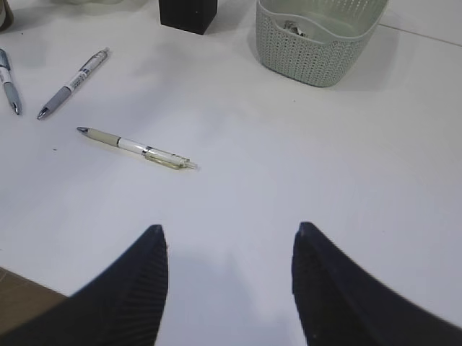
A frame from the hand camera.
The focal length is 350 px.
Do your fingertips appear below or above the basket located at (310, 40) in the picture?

In the picture, the fingertips are below the basket located at (310, 40).

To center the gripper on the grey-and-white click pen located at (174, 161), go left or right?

Pretty sure it's left.

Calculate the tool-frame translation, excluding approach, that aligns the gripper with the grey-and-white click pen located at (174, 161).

Move the gripper 5.7 cm to the left and 9.4 cm down.

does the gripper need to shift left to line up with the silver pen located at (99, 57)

Yes

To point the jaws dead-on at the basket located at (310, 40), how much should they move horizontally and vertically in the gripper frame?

10.7 cm to the right and 2.6 cm up.

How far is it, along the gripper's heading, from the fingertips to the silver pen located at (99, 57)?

About 41.5 cm.

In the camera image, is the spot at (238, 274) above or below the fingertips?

In the camera image, the spot at (238, 274) is below the fingertips.

